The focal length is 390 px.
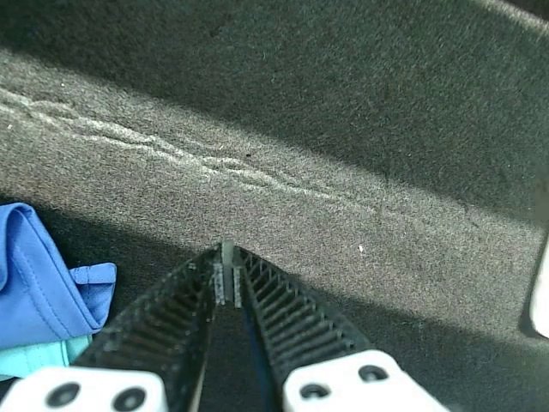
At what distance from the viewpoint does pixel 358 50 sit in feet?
0.648

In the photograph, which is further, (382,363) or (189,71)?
(189,71)

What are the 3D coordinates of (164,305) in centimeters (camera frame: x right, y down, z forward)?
(-2.6, 2.7, 10.1)

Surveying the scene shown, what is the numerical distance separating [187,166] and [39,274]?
0.285 ft

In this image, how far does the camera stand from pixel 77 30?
0.182 metres

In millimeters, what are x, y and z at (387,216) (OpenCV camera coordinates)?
(69, 9, 221)

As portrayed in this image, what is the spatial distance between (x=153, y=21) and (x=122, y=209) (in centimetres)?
9.4

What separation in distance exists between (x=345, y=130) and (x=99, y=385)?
0.555 ft

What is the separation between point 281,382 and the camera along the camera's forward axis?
78mm

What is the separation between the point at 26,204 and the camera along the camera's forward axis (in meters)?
0.189

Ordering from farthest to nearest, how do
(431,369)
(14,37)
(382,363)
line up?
(431,369)
(14,37)
(382,363)

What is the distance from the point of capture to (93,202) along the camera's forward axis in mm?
204

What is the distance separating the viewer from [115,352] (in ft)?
0.273

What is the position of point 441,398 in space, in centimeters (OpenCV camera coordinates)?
(11.5, 13.0, 25.6)

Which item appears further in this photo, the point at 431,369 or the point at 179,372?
the point at 431,369

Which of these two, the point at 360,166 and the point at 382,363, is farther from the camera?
the point at 360,166

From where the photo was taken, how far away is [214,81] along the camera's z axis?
0.194 meters

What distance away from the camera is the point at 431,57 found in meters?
0.200

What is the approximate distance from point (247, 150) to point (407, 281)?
123 millimetres

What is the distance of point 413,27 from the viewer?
196 mm

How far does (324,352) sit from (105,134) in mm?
158

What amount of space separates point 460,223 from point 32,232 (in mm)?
227

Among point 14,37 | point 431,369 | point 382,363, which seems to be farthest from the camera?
point 431,369
